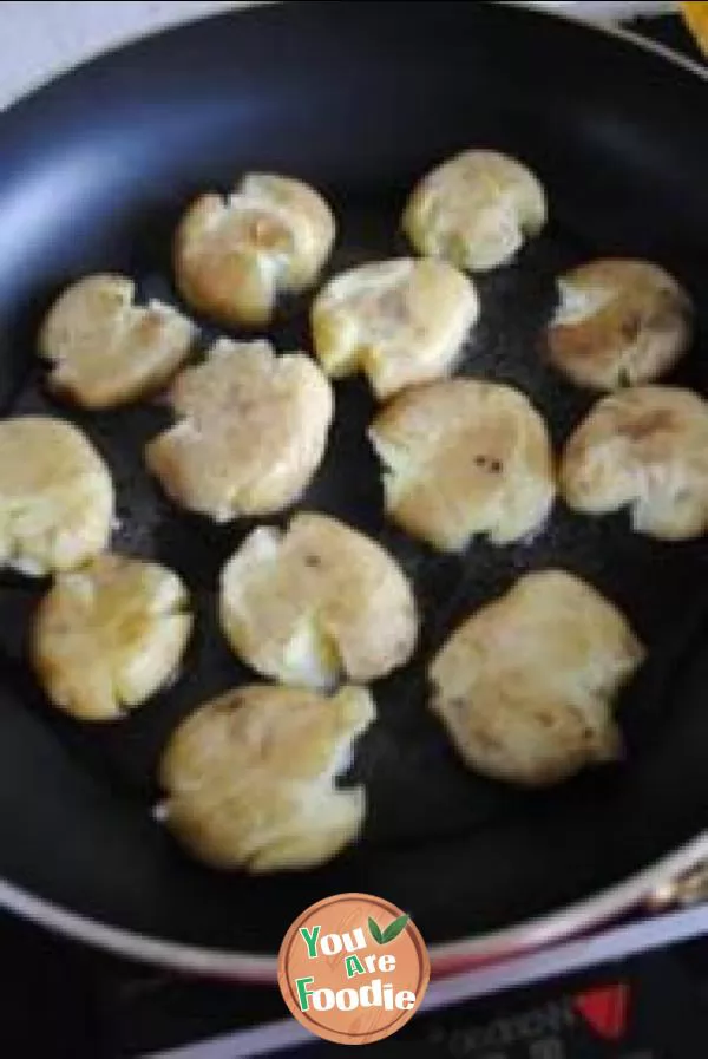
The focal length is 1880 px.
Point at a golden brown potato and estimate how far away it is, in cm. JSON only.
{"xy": [536, 681], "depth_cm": 52.7}
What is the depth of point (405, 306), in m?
0.602
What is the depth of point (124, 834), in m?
0.521
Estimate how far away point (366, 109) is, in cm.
65.7
